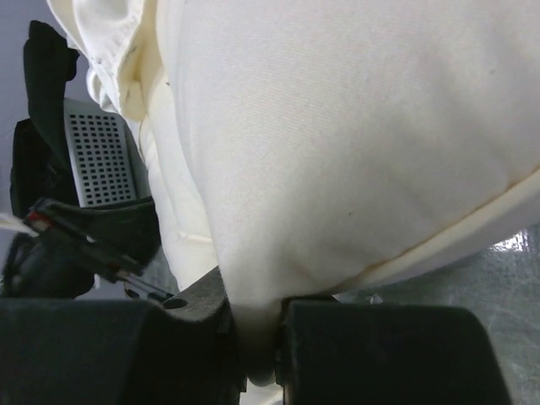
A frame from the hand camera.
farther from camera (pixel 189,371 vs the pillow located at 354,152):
the pillow located at 354,152
